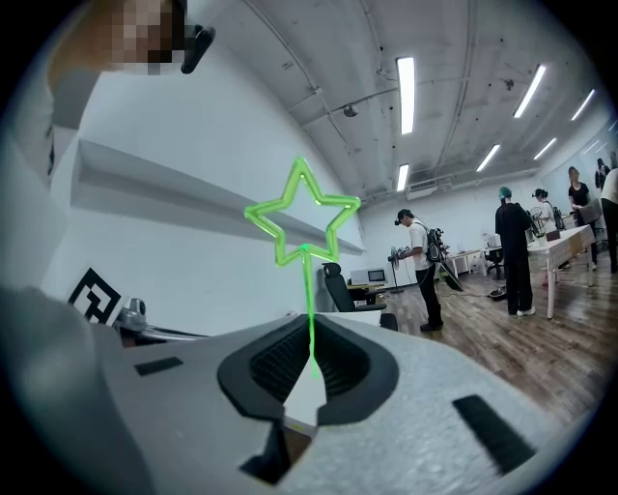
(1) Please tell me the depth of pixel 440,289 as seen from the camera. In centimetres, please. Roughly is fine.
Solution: roughly 285cm
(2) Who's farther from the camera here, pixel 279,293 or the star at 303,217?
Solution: the star at 303,217
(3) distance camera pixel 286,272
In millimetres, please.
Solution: roughly 1099mm
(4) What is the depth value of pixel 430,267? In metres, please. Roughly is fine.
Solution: roughly 1.57m
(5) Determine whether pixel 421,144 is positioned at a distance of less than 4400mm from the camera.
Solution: yep
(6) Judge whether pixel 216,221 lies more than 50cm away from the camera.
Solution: yep
